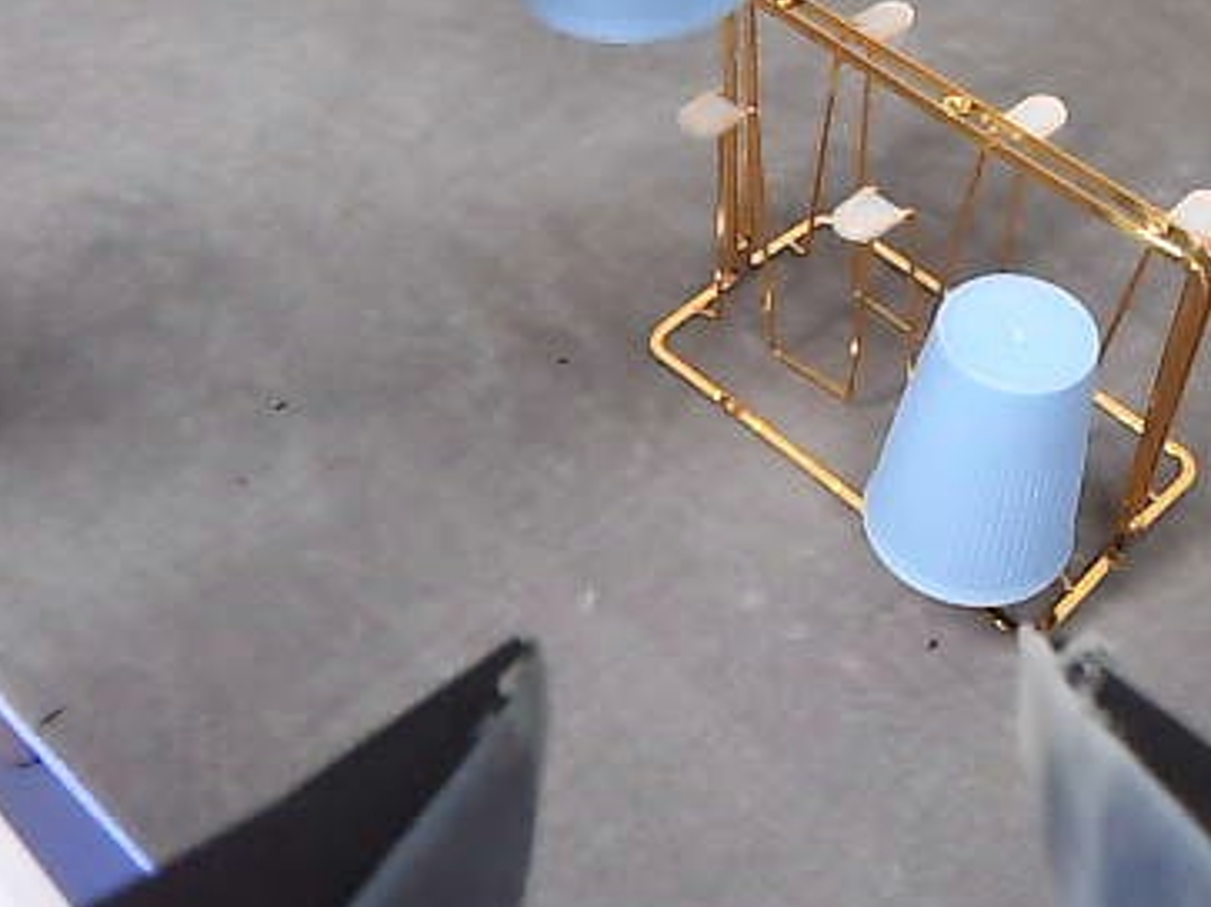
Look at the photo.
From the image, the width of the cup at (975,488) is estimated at 6.8 centimeters.
